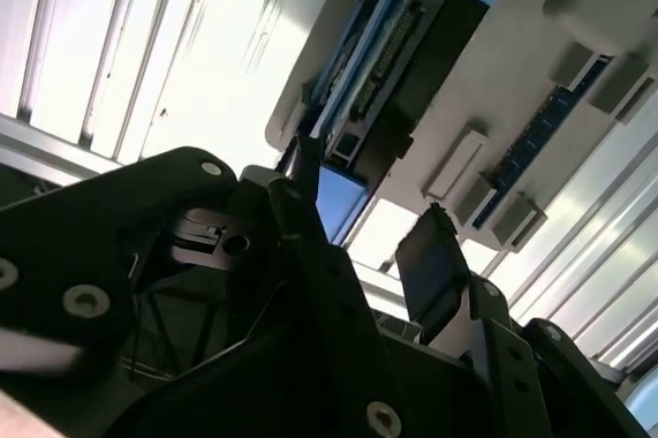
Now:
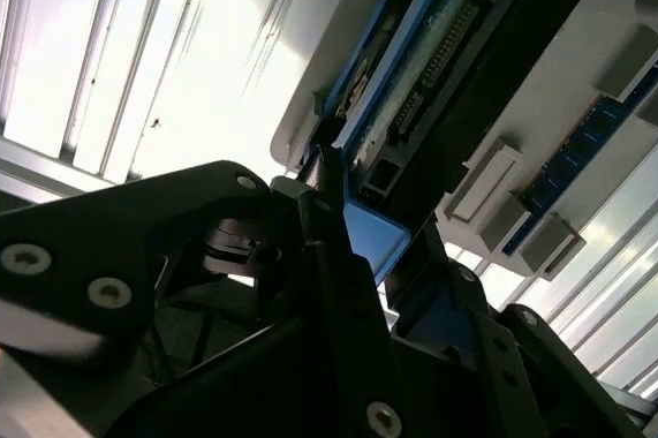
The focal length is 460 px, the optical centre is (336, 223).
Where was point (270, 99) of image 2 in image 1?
[264, 91]
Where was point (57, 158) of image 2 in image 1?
[76, 144]
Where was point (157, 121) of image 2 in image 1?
[164, 111]
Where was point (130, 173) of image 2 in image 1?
[141, 158]
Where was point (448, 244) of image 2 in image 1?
hidden
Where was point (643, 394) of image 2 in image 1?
[612, 363]
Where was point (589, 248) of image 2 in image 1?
[552, 223]
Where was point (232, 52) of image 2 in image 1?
[230, 49]
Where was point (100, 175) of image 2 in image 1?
[114, 159]
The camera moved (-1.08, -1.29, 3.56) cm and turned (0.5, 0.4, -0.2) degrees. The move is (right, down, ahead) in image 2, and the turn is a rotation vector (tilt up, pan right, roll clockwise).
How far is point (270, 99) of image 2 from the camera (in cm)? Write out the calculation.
Match in image 1: (264, 91)
Lens distortion: small
Without the rotation = (264, 91) rotated by (-0.5, -0.4, 0.2) degrees = (261, 95)
Shift in x = 261 − 270 = -9 px, too small to triangulate
Depth ≈ 26.5 cm
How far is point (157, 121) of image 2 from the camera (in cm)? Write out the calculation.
Match in image 1: (164, 111)
Lens distortion: small
Without the rotation = (164, 111) rotated by (-0.5, -0.4, 0.2) degrees = (161, 114)
Shift in y = 114 − 121 = -7 px, too small to triangulate
Depth ≈ 26.9 cm
